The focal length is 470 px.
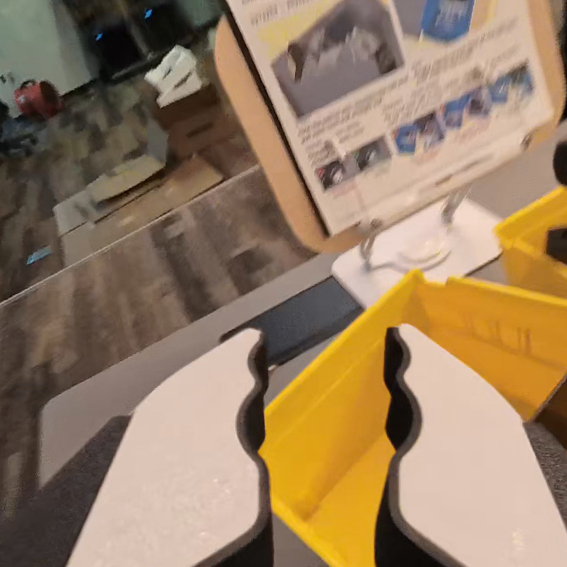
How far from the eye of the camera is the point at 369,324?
0.360 metres

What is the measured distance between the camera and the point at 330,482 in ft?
1.173

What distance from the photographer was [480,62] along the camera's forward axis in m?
0.513

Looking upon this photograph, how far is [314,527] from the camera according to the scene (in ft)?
1.101

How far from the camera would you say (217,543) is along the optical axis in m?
0.065

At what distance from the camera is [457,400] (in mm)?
93

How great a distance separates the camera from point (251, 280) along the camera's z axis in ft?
6.997

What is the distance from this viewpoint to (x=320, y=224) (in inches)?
19.99
